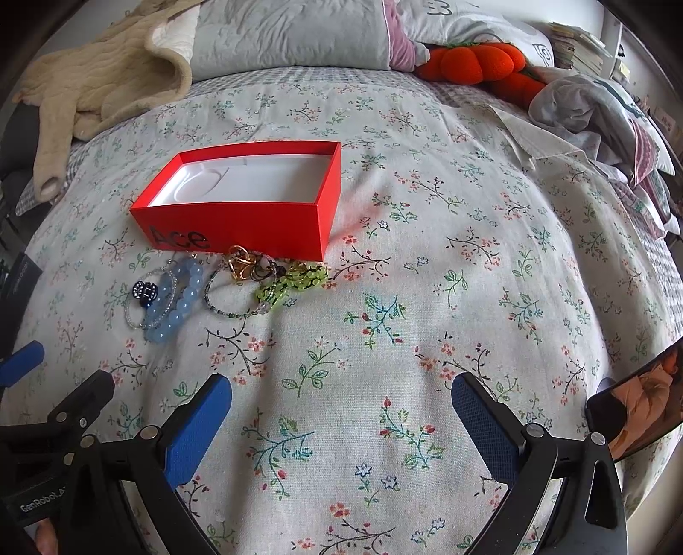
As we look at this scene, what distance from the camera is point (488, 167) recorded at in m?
0.290

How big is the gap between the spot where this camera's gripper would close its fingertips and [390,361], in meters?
0.050

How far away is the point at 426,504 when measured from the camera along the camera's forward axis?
11.9 centimetres

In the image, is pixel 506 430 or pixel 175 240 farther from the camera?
pixel 175 240

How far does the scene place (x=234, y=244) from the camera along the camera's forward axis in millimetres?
197

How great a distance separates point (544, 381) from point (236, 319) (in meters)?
0.240

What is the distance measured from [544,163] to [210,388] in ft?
1.703

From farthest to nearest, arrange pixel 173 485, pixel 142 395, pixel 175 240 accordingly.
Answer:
pixel 175 240 > pixel 142 395 > pixel 173 485

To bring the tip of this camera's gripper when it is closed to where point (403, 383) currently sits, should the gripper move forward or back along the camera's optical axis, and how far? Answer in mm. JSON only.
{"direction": "forward", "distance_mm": 32}

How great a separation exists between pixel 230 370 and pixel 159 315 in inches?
3.53

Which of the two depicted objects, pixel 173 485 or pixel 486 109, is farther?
pixel 486 109

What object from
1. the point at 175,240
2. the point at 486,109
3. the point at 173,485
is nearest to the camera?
the point at 173,485

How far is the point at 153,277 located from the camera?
20.4 centimetres

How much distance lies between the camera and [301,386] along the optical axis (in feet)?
0.507

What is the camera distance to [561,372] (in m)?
0.156

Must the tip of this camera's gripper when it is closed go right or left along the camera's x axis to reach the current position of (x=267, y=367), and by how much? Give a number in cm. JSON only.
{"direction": "left", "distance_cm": 5.0}

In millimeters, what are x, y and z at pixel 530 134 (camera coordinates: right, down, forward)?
(338, -299, 313)

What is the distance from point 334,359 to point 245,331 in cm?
6.6

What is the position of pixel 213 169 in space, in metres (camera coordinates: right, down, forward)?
(-0.129, -0.132, 0.218)

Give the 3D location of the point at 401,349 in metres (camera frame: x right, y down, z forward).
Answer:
(0.040, 0.033, 0.175)

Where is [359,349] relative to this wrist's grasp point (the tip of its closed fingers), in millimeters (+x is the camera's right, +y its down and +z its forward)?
(10, -4, 45)

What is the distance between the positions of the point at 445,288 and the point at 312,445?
150 mm

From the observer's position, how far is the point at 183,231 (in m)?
0.189

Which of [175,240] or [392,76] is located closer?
[175,240]

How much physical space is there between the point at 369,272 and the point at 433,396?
0.104 meters

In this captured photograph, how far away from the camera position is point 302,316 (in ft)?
0.603

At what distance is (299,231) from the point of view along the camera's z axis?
17.6 centimetres
